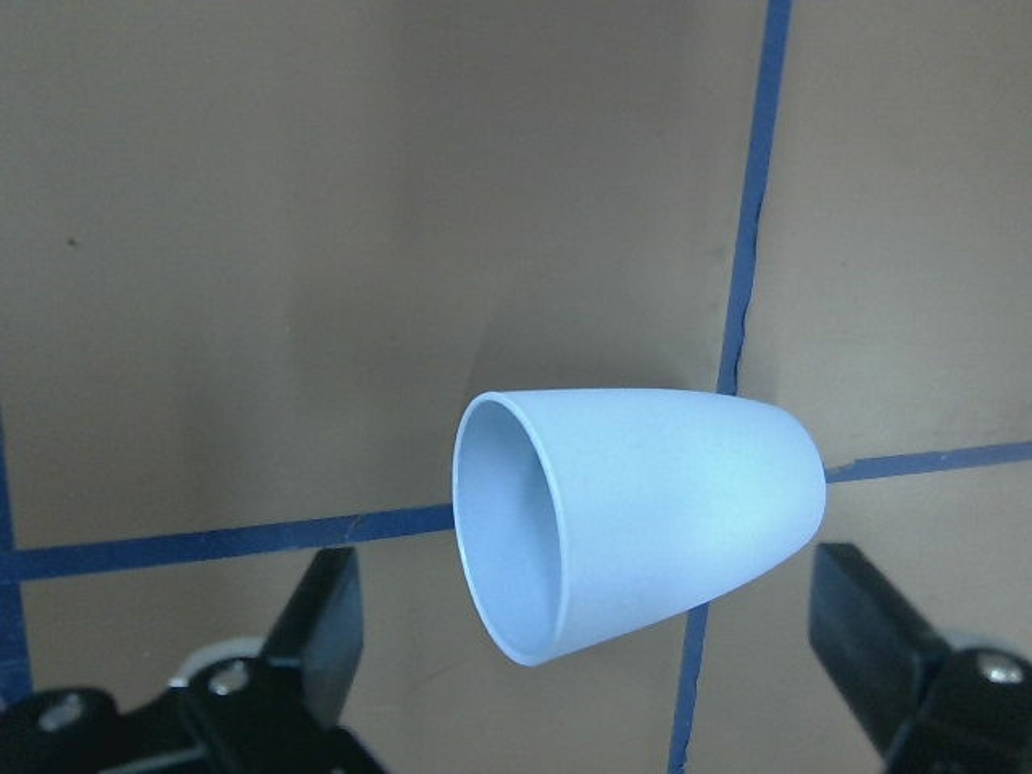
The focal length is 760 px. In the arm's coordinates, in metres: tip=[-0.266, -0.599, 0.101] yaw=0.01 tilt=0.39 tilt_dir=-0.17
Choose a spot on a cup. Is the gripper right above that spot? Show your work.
Cup: at (615, 508)
Where the gripper would land: (472, 443)
Gap right in the picture: about 0.023 m
Gap up in the picture: about -0.003 m
Picture right, in the arm's axes = (cos(yaw), sin(yaw)) = (cos(0.01), sin(0.01)) = (1.000, 0.010)
Picture up, in the arm's axes = (-sin(yaw), cos(yaw)) = (-0.010, 1.000)
Move = gap right * picture right + gap up * picture up = 0.023 * (1.000, 0.010) + (-0.003) * (-0.010, 1.000) = (0.023, -0.003) m
Target = tip + move = (-0.266, -0.599) + (0.023, -0.003) = (-0.243, -0.602) m
Length of the move = sqrt(0.023^2 + (-0.003)^2) = 0.023 m
Lined up (within 0.02 m)? 0.023 >= 0.02, so no
